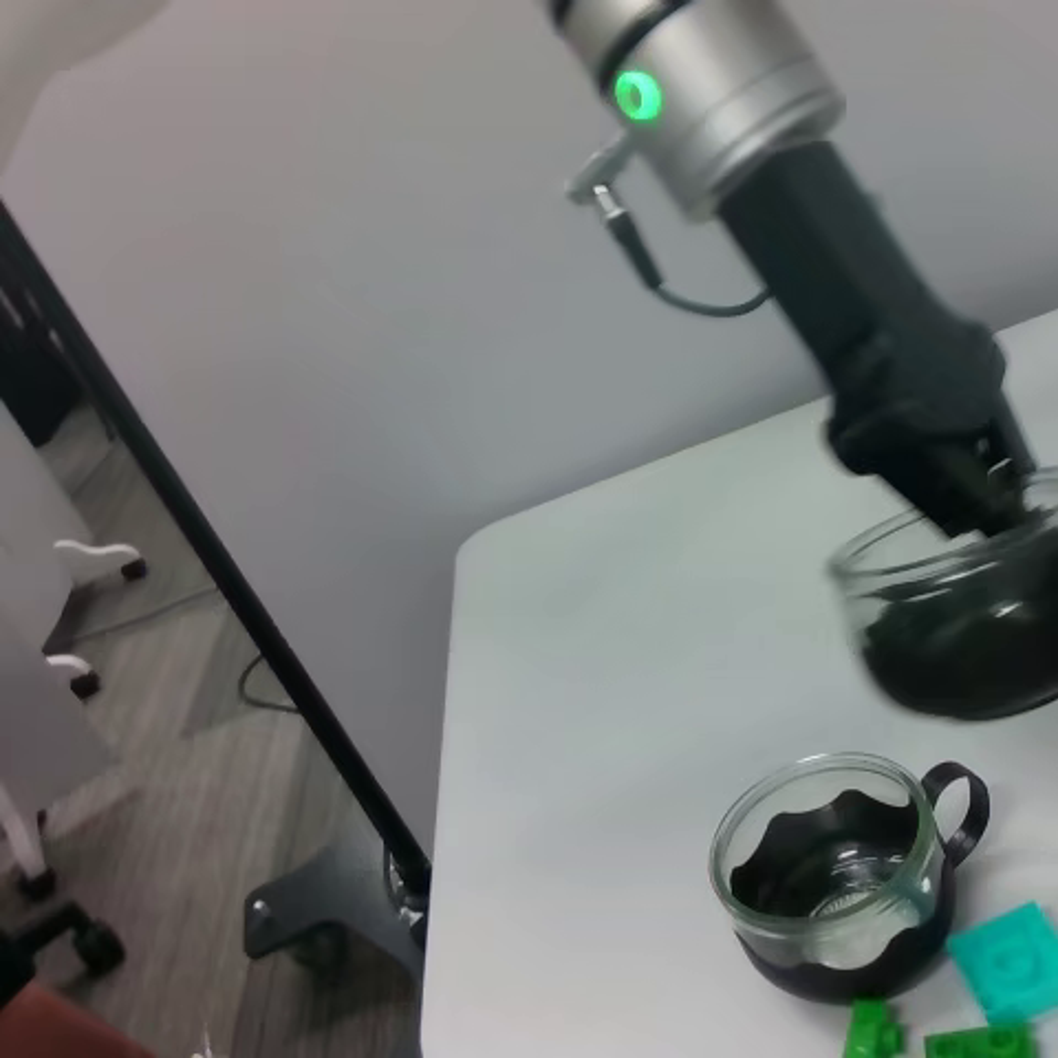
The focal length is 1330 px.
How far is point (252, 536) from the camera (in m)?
0.81
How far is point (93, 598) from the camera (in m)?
2.78
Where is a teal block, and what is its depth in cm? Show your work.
Pixel: (1021, 970)
Endpoints: (995, 920), (1041, 1013)
Span in the image = sqrt((1041 - 995)**2 + (1013 - 920)**2) = 104 px
Actual span ~ 3.1 cm
Distance = focal length * actual span / span in the image = 1330 * 3.1 / 104 = 39.6 cm
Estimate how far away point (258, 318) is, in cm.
74.4
